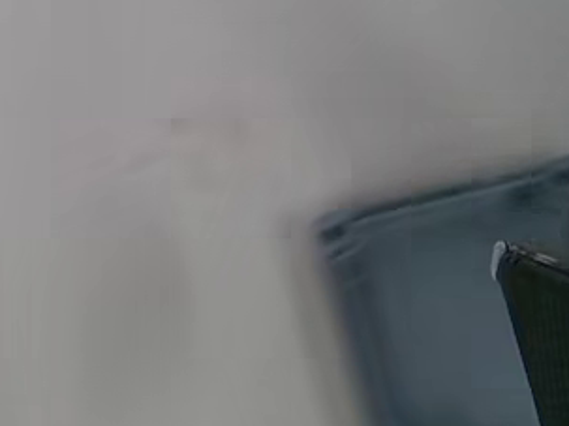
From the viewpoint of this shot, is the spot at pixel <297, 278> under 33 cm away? Yes
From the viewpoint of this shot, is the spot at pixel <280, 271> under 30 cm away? Yes
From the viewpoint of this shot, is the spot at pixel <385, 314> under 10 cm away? No
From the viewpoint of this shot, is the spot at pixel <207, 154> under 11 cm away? No
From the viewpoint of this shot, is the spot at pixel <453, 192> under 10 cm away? No
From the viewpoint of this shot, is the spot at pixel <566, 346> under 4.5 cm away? No
